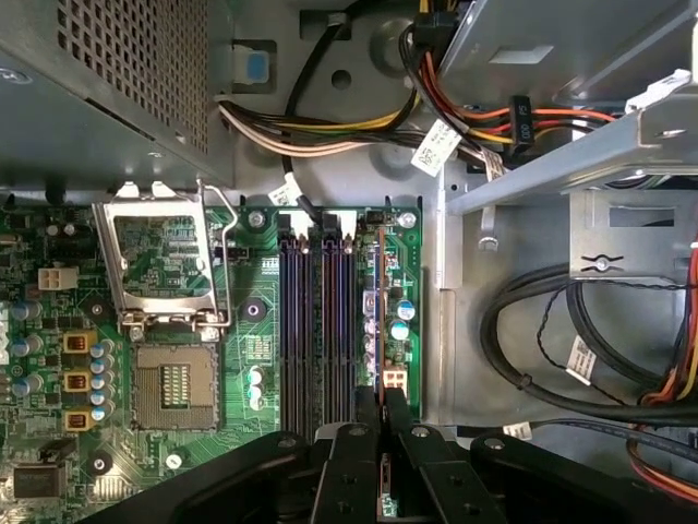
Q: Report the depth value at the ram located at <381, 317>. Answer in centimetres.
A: 20.5
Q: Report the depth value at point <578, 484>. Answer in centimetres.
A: 8.6
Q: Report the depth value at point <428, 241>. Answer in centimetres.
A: 21.9
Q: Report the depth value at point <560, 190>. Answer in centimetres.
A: 16.2
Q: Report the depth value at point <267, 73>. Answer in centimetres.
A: 21.5
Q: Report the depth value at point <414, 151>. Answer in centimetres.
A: 22.0
